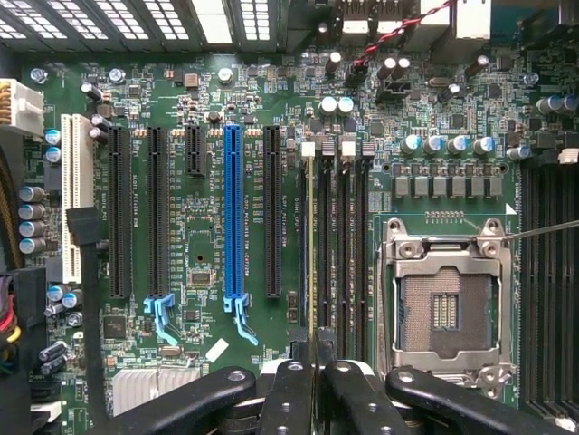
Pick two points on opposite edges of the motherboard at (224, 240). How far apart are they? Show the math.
Physical span ≈ 26.2 cm
Edge pixels: (20, 245), (503, 235)
Span in pixels = √((503 - 20)² + (245 - 235)²) = 483 px
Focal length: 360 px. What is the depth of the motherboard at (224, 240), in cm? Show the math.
Distance = focal length × physical span / span in pixels = 360 × 26.2 / 483 = 19.5 cm
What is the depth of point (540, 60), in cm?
20.0
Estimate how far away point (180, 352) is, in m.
0.196
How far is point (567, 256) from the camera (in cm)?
20.0
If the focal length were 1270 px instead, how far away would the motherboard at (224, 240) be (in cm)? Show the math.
Distance = focal length × physical span / span in pixels = 1270 × 26.2 / 483 = 68.9 cm
